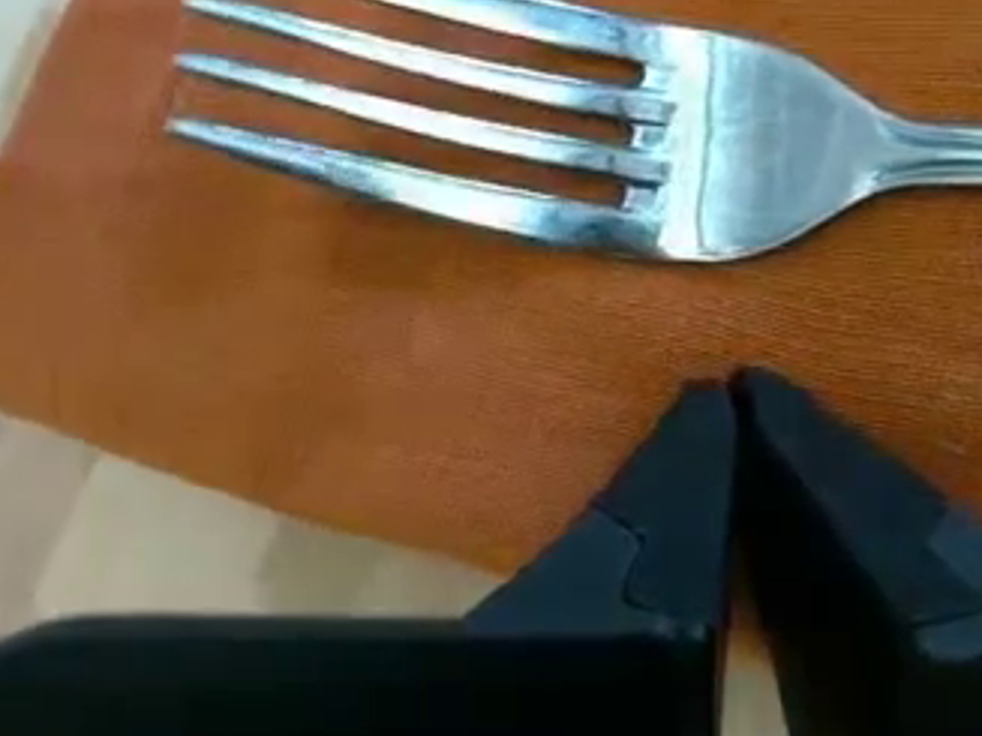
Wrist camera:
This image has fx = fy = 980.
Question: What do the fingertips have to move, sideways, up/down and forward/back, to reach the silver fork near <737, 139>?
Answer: 0.1 inches to the right, 1.3 inches up, 0.2 inches forward

